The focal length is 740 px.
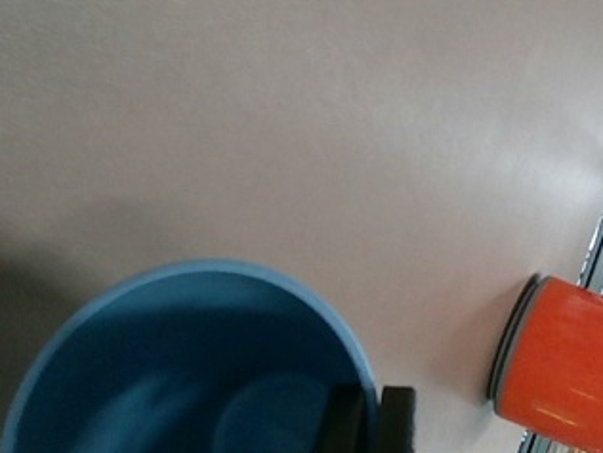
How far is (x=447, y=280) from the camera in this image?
0.563 m

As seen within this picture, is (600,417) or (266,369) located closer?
(266,369)

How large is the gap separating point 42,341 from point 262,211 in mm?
102

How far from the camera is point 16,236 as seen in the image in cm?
20.5

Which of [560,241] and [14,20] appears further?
[560,241]

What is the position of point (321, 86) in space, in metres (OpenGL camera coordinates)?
(0.009, 0.058, -0.306)

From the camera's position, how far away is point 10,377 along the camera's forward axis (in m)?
0.222

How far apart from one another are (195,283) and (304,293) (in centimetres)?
2.5

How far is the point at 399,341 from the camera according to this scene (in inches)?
20.07

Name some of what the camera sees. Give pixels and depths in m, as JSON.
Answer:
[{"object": "darker blue cup", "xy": [145, 409], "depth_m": 0.191}]

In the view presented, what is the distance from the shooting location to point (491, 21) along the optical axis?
17.75 inches

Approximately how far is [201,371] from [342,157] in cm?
16.6

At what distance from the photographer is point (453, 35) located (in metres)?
0.406

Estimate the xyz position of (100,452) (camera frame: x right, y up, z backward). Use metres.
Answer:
(-0.045, -0.051, -0.182)

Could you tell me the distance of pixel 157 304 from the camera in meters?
0.171

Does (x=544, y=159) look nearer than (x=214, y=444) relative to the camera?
No

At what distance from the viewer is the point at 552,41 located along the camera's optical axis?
1.954ft

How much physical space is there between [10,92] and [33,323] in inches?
2.69
